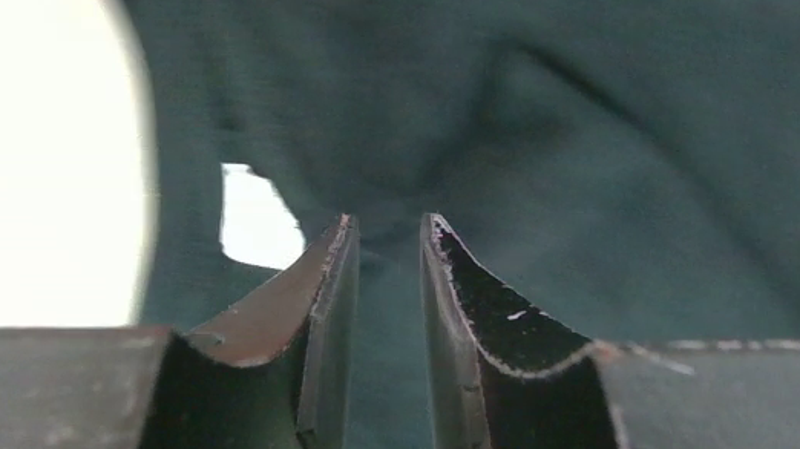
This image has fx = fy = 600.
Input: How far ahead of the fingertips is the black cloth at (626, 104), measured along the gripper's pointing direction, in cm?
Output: Estimated 3.7 cm.
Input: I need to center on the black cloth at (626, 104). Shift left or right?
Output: Should be right.
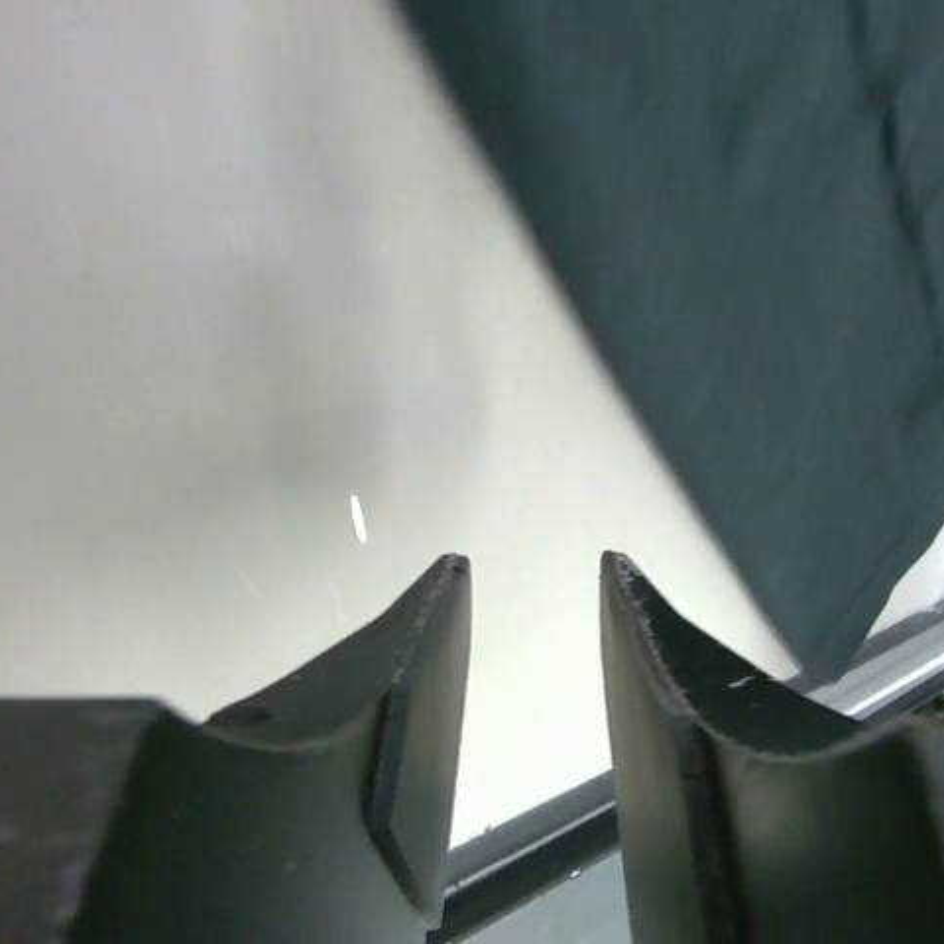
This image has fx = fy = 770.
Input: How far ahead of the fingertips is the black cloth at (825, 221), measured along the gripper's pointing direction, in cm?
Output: Estimated 13.3 cm.
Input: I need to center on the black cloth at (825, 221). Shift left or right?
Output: Should be right.
